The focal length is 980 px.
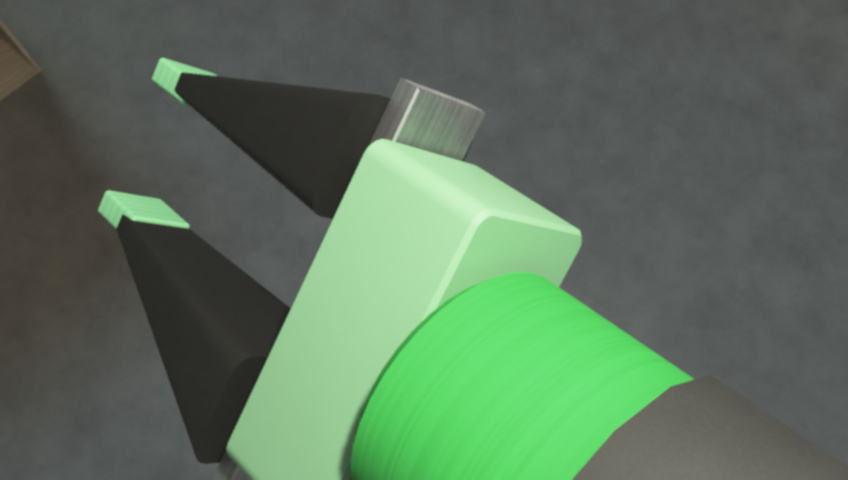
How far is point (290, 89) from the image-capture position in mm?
211

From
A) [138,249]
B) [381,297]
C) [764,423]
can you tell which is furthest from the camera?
[138,249]

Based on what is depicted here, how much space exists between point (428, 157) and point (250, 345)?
0.189 feet

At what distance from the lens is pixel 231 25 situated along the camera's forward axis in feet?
4.84

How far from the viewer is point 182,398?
219 mm

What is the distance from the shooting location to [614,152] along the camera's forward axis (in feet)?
4.63

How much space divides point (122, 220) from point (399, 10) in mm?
1274

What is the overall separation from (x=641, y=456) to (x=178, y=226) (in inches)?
6.19

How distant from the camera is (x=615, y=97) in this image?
4.718 ft

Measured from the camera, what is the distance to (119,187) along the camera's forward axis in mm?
1398

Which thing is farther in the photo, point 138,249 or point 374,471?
point 138,249

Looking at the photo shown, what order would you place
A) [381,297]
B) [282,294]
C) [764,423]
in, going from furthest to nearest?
[282,294], [381,297], [764,423]

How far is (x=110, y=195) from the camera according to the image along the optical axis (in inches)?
10.23

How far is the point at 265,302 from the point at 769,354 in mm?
1204

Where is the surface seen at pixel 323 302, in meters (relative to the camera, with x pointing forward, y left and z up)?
(0.194, 0.020, -0.012)

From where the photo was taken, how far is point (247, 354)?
8.25 inches

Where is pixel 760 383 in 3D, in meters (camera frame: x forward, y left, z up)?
(1.314, -0.450, -0.192)

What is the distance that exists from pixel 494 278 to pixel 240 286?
0.09 meters

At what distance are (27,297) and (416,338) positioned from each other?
1.30 metres

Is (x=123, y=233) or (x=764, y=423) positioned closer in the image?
(x=764, y=423)

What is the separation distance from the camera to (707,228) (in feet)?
4.52

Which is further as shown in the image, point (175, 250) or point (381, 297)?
point (175, 250)

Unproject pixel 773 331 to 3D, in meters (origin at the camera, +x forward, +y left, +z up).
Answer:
(1.335, -0.474, -0.124)
